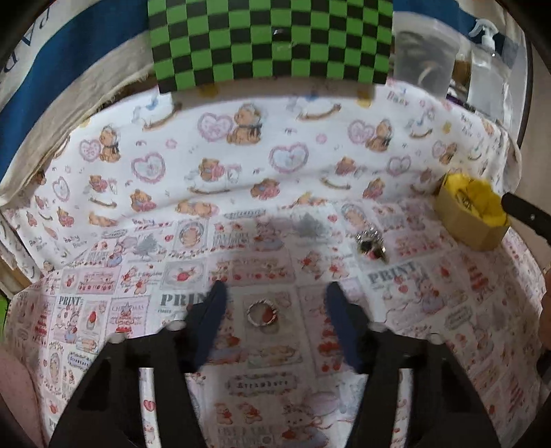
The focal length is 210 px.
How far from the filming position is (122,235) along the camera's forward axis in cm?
20.9

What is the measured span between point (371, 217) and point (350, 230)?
35mm

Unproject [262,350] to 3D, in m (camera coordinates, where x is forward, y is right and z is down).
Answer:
(0.126, -0.008, 0.081)

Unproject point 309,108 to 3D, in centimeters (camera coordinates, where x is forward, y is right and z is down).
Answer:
(15.4, 2.9, -10.1)

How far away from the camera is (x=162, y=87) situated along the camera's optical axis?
0.106 metres

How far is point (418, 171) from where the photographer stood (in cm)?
21.6

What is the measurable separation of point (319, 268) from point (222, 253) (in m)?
0.086

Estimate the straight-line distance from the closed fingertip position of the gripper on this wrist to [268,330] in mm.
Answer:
36

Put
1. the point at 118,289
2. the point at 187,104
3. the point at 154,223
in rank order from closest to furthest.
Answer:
the point at 187,104, the point at 118,289, the point at 154,223

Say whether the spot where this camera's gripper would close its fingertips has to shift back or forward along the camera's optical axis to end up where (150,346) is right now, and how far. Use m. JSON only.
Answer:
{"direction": "back", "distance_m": 0.070}

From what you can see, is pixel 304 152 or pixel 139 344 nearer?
pixel 139 344

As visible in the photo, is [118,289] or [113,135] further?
[118,289]

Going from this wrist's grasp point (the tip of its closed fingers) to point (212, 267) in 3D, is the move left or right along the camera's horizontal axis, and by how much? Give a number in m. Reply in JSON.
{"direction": "left", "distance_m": 0.052}

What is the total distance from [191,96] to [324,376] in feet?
0.733

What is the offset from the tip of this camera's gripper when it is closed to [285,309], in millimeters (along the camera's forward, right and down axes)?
(18, 9, 24)

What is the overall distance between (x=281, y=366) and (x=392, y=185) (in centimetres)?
23.1

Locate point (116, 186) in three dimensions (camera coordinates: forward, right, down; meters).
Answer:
(0.171, -0.162, -0.045)

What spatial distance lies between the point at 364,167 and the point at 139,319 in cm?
25.9

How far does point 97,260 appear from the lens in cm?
18.4

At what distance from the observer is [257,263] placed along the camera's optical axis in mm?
178

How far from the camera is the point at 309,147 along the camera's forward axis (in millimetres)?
180

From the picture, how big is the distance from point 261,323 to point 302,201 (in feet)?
0.464

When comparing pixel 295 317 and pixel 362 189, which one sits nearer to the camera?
pixel 295 317

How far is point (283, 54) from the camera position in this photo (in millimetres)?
104

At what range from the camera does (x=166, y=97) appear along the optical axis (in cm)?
12.9

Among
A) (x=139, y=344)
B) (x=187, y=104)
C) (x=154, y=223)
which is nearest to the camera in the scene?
(x=139, y=344)

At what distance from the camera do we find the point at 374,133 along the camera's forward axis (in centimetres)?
17.6
